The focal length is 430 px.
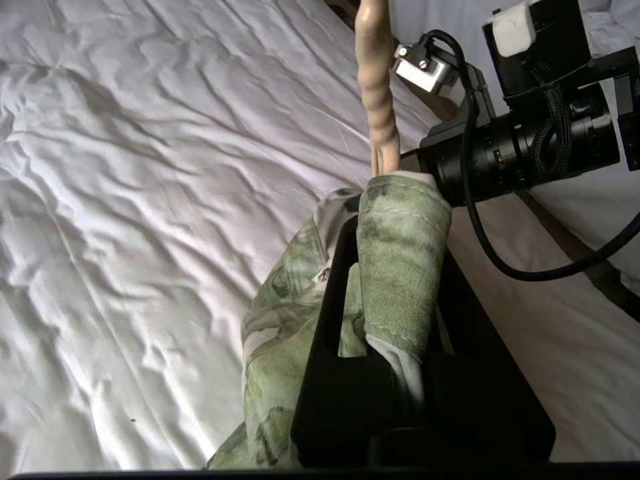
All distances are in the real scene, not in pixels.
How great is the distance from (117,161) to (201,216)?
0.386 feet

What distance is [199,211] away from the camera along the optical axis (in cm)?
50.0

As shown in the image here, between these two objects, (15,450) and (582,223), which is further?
(582,223)

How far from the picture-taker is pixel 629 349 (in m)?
0.512

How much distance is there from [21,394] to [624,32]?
1460 mm

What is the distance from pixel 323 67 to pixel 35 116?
40.7 cm

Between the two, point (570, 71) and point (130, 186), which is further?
point (130, 186)

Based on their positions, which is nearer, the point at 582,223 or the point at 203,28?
the point at 203,28

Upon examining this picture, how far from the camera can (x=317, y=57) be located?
2.361 feet

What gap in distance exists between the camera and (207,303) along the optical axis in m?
0.441

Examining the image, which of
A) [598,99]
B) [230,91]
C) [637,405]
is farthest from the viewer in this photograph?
[230,91]

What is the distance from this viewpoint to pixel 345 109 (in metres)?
0.661

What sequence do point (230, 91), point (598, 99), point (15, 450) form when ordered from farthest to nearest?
1. point (230, 91)
2. point (15, 450)
3. point (598, 99)

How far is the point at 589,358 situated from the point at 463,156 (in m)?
0.361

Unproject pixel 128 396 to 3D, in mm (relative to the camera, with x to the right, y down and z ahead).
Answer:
(-165, 136, 383)

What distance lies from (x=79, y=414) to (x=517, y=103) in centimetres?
41.3

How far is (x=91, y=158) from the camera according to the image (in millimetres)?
506

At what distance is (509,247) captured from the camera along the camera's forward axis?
0.542 metres

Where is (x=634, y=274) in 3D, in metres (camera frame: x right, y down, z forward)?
(0.788, 0.086, 1.028)

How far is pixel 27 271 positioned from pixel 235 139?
0.277m

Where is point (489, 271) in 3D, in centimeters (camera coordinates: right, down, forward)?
(21.0, 3.9, 52.4)

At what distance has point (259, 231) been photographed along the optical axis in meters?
0.499

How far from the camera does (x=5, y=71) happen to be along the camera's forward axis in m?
0.556
